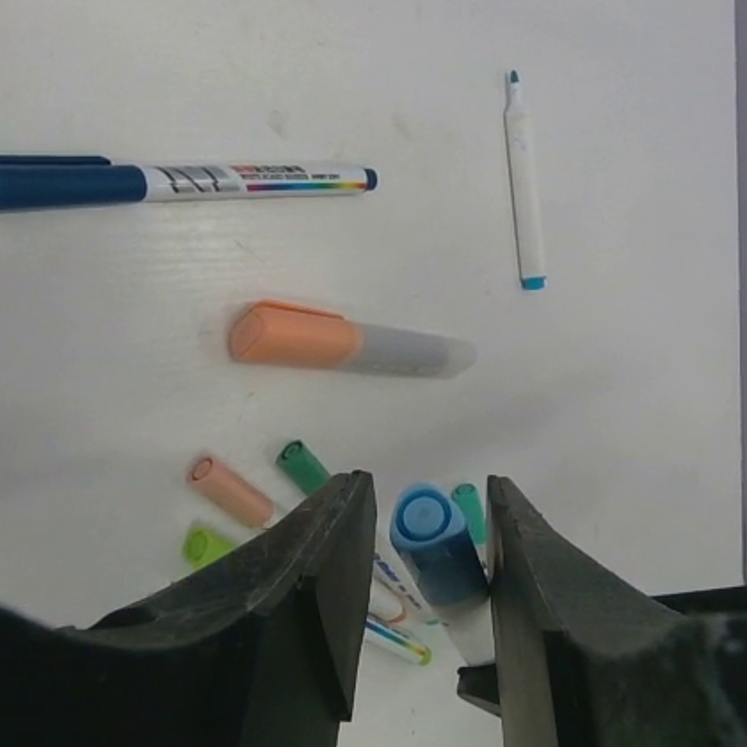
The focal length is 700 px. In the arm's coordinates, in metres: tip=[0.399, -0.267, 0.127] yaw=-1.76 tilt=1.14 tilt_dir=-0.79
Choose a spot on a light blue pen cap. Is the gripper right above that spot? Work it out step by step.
Light blue pen cap: pixel (431, 538)
Spot straight below the gripper: (157, 448)
Offset right in the image ≈ -0.025 m, after correcting for the viewing angle (in raw pixels, the point is right of the landing spot)
Offset up in the image ≈ -0.004 m
Image right, in the arm's axes = (cos(yaw), sin(yaw)) = (cos(-1.76), sin(-1.76)) = (-0.188, -0.982)
Image up, in the arm's axes = (-sin(yaw), cos(yaw)) = (0.982, -0.188)
Move = offset right × image right + offset up × image up = -0.025 × (-0.188, -0.982) + (-0.004) × (0.982, -0.188) = (0.001, 0.025) m
New position = tip + move = (0.399, -0.267) + (0.001, 0.025) = (0.400, -0.242) m
Length of the move = √(0.001² + 0.025²) = 0.025 m
Lined up (within 0.02 m)? 0.025 ≥ 0.02, so no
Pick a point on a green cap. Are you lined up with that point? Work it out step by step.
Green cap: pixel (296, 461)
Spot straight below the gripper: (157, 448)
Offset right in the image ≈ 0.052 m
Offset up in the image ≈ -0.008 m
Image right, in the arm's axes = (cos(yaw), sin(yaw)) = (cos(-1.76), sin(-1.76)) = (-0.188, -0.982)
Image up, in the arm's axes = (-sin(yaw), cos(yaw)) = (0.982, -0.188)
Move = offset right × image right + offset up × image up = 0.052 × (-0.188, -0.982) + (-0.008) × (0.982, -0.188) = (-0.018, -0.050) m
New position = tip + move = (0.399, -0.267) + (-0.018, -0.050) = (0.381, -0.317) m
Length of the move = √((-0.018)² + (-0.050)²) = 0.053 m
Lined up (within 0.02 m)? 0.053 ≥ 0.02, so no
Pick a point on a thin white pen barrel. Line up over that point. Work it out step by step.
Thin white pen barrel: pixel (392, 351)
Spot straight below the gripper: (157, 448)
Offset right in the image ≈ 0.088 m
Offset up in the image ≈ 0.034 m
Image right, in the arm's axes = (cos(yaw), sin(yaw)) = (cos(-1.76), sin(-1.76)) = (-0.188, -0.982)
Image up, in the arm's axes = (-sin(yaw), cos(yaw)) = (0.982, -0.188)
Move = offset right × image right + offset up × image up = 0.088 × (-0.188, -0.982) + 0.034 × (0.982, -0.188) = (0.017, -0.093) m
New position = tip + move = (0.399, -0.267) + (0.017, -0.093) = (0.416, -0.360) m
Length of the move = √(0.017² + (-0.093)²) = 0.095 m
Already lined up (within 0.02 m)? 0.095 ≥ 0.02, so no
